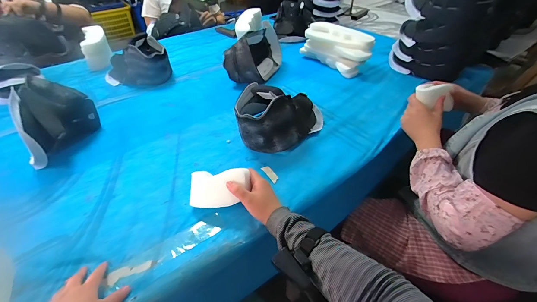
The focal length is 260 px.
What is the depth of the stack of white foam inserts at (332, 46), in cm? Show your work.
Edges: (304, 33), (371, 55)
True size: about 27.7 cm
Size in pixels = sqrt((371 - 304)^2 + (55 - 33)^2) = 71 px
Depth = focal length * true size / size in pixels = 260 * 27.7 / 71 = 101.4 cm
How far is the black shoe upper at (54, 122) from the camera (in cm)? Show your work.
Edges: (23, 143), (88, 96)
True size: about 20.5 cm
Size in pixels = sqrt((88 - 23)^2 + (143 - 96)^2) = 80 px
Depth = focal length * true size / size in pixels = 260 * 20.5 / 80 = 66.6 cm
